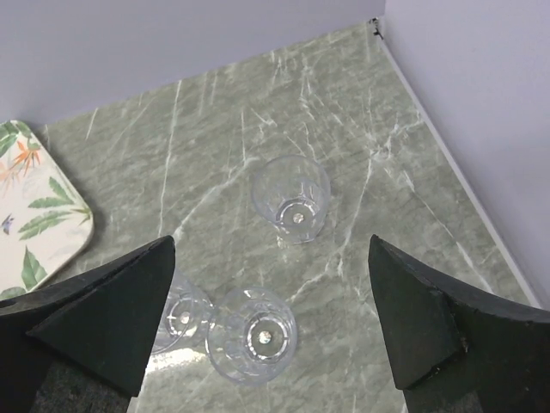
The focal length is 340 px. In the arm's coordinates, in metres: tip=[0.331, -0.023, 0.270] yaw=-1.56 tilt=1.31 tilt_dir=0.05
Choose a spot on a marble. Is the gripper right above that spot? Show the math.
Marble: at (163, 161)
Going straight down, the gripper lands at: (316, 317)
Offset right in the picture: about -0.217 m
Offset up in the picture: about 0.222 m
Picture right, in the arm's axes = (cos(yaw), sin(yaw)) = (cos(-1.56), sin(-1.56)) = (0.011, -1.000)
Picture up, in the arm's axes = (-sin(yaw), cos(yaw)) = (1.000, 0.011)
Move = offset right * picture right + offset up * picture up = -0.217 * (0.011, -1.000) + 0.222 * (1.000, 0.011) = (0.220, 0.219) m
New position = tip + move = (0.331, -0.023) + (0.220, 0.219) = (0.551, 0.196) m
Length of the move = sqrt(0.220^2 + 0.219^2) = 0.310 m
Lined up (within 0.02 m)? 0.310 >= 0.02, so no
